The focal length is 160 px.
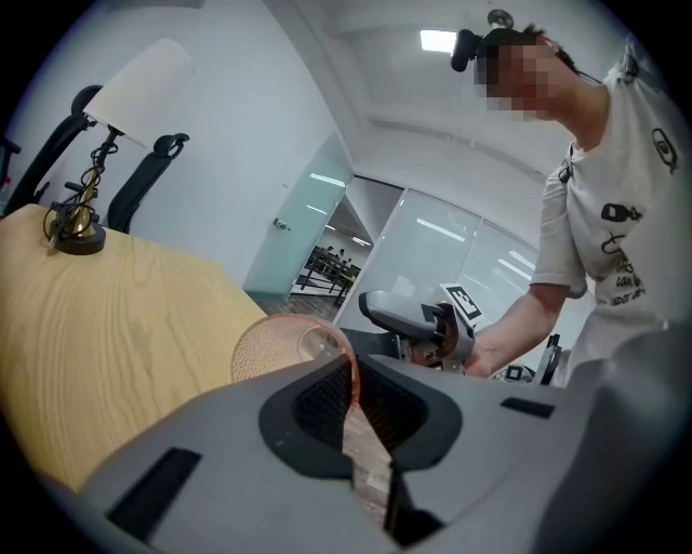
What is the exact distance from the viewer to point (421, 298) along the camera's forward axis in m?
1.823

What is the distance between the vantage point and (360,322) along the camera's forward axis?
6.581 ft

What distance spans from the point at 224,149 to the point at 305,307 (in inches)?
92.84

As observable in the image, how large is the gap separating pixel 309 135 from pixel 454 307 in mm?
2095

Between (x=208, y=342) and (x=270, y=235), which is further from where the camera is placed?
(x=270, y=235)

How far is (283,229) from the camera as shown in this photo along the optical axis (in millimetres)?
1838

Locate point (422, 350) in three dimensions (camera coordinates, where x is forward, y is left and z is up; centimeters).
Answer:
(16.9, -8.3, -8.5)

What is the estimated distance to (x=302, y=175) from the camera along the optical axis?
1.662 m

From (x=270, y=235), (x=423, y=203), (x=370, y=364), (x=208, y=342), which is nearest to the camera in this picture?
(x=370, y=364)

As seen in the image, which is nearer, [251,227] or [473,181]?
[251,227]

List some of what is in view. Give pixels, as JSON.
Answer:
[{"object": "pink textured cup", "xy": [276, 347]}]

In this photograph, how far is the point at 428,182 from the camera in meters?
1.976

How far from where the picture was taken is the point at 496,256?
1.604 m

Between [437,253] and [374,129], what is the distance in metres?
2.461

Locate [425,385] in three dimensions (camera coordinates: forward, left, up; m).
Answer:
(0.063, -0.035, -0.050)

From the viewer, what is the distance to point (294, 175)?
158.4 centimetres

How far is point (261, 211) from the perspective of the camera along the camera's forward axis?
1478mm

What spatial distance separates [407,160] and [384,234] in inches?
50.18
